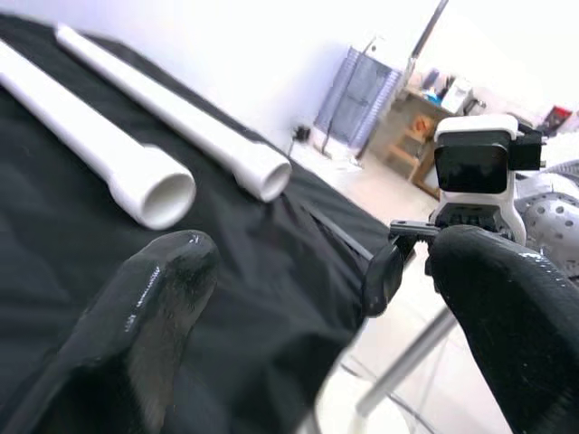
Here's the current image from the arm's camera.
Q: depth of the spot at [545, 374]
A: The spot at [545, 374] sits about 6.0 cm away.
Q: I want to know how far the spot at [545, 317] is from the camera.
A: 6.2 cm, roughly.
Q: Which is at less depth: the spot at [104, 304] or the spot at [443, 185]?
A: Should be the spot at [104, 304].
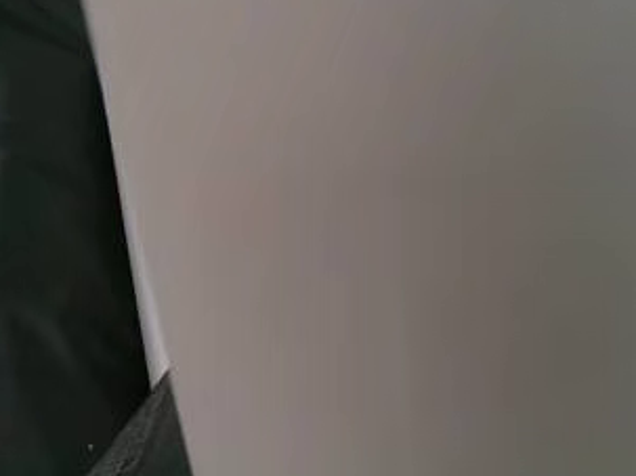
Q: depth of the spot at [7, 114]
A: The spot at [7, 114] sits about 42.9 cm away.
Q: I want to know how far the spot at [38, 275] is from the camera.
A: 35.1 cm, roughly.
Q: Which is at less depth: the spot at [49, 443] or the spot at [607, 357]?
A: Should be the spot at [607, 357].
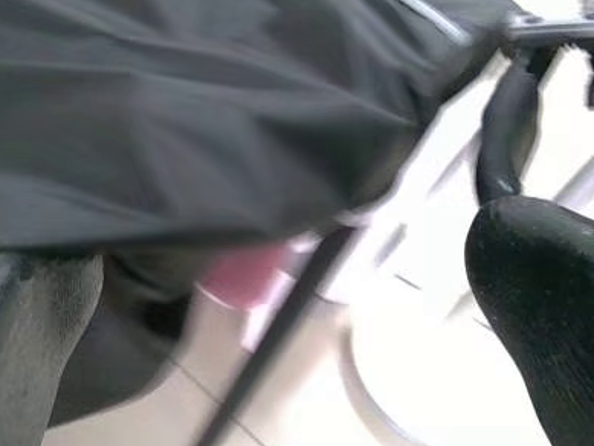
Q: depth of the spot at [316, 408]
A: The spot at [316, 408] sits about 95.2 cm away.
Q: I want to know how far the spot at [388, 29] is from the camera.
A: 29.9 cm, roughly.
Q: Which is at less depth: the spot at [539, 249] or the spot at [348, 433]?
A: Should be the spot at [539, 249].
